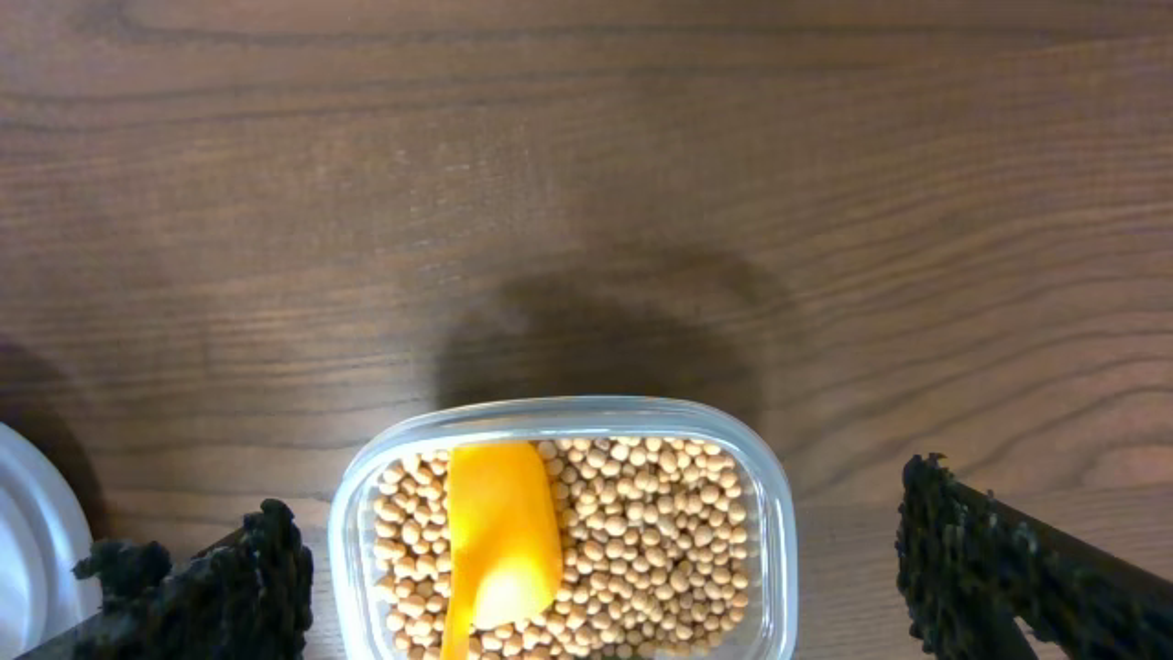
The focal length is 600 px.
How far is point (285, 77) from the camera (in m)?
0.26
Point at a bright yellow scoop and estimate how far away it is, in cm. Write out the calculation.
Pixel: (503, 525)
Edges: (501, 624), (507, 444)
Size in the image = √((507 − 501)² + (624 − 444)²) = 180 px
Physical size ≈ 5.8 cm
Distance = focal length × physical size ÷ size in the image = 600 × 5.8 ÷ 180 = 19.3 cm
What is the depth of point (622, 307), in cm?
26.3
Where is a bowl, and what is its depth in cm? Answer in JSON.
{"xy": [536, 420], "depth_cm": 20.0}
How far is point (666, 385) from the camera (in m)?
0.27
